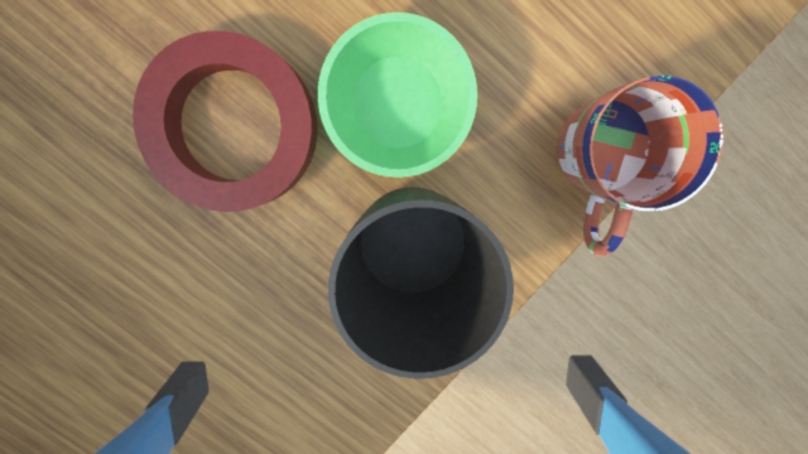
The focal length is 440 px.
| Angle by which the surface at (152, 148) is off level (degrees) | 0 degrees |
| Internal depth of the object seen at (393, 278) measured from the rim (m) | 0.116 m |
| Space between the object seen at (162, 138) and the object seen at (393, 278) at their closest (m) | 0.051 m |
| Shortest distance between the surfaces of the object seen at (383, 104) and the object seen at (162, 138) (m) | 0.012 m |
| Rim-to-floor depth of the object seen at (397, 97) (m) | 0.032 m |
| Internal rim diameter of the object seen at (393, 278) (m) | 0.081 m |
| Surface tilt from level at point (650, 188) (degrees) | 85 degrees |
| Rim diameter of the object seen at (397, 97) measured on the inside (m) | 0.089 m |
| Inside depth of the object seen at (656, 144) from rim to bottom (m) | 0.064 m |
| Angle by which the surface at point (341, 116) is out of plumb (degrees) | 25 degrees |
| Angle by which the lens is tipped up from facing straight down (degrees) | 10 degrees |
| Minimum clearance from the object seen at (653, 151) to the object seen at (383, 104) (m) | 0.064 m |
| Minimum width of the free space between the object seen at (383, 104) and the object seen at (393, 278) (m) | 0.008 m |
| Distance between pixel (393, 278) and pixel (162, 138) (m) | 0.182 m |
